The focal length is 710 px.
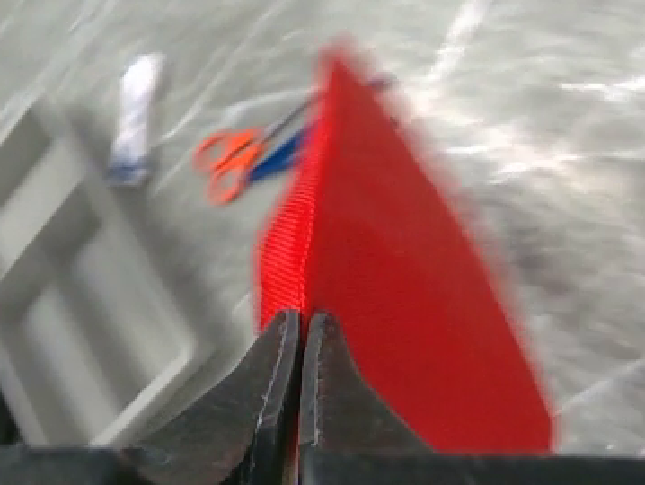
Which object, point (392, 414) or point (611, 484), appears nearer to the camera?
point (611, 484)

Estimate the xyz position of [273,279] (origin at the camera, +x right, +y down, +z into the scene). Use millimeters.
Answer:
(-11, 8, 161)

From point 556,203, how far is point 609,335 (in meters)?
0.068

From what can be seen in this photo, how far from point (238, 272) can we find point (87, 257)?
5.10 inches

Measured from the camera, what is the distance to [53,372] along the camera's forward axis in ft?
1.649

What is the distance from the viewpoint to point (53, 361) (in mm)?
504

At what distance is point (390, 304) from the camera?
0.173m

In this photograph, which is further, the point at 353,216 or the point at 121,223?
the point at 121,223

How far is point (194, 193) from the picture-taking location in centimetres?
45.6

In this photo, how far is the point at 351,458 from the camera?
0.113ft

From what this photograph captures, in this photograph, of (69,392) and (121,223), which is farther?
(69,392)

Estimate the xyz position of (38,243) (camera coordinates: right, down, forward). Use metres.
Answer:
(-0.193, 0.001, 0.481)

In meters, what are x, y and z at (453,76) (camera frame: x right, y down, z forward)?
(0.070, -0.089, 0.378)

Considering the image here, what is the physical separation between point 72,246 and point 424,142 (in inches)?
10.43

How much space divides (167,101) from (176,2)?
0.228 feet

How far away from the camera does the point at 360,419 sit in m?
0.088

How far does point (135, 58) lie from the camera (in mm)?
496

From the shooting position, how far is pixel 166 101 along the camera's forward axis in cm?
47.7

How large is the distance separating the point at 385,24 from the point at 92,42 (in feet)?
0.779

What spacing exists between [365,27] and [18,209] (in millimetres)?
305

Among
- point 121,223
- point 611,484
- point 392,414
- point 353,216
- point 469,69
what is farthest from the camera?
point 121,223

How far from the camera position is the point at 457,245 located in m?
0.220

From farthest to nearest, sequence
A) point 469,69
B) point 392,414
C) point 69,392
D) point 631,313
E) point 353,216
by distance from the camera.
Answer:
point 69,392, point 469,69, point 631,313, point 353,216, point 392,414
